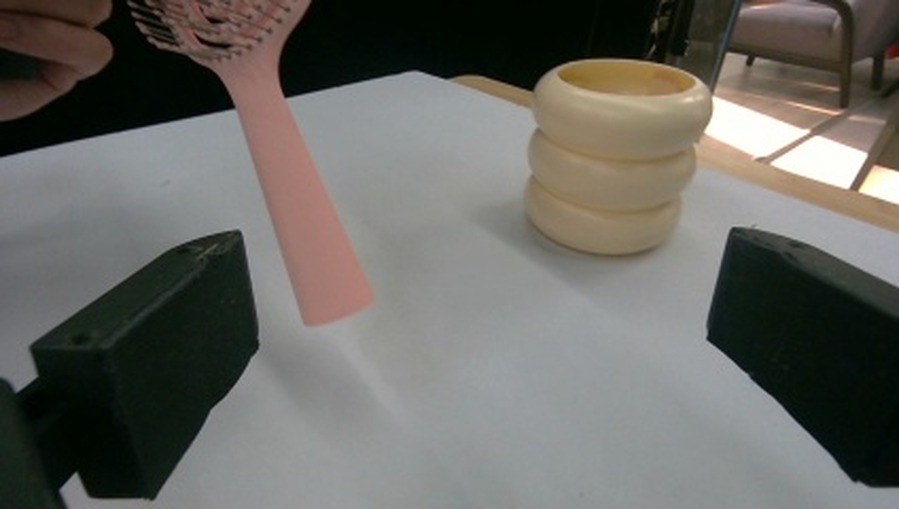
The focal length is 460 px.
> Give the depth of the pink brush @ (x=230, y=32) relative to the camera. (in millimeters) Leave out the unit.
169
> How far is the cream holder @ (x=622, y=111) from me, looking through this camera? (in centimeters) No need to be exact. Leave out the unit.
24
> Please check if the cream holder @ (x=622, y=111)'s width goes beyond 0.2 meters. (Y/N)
N
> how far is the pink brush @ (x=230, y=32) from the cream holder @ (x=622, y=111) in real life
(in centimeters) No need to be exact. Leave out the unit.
18
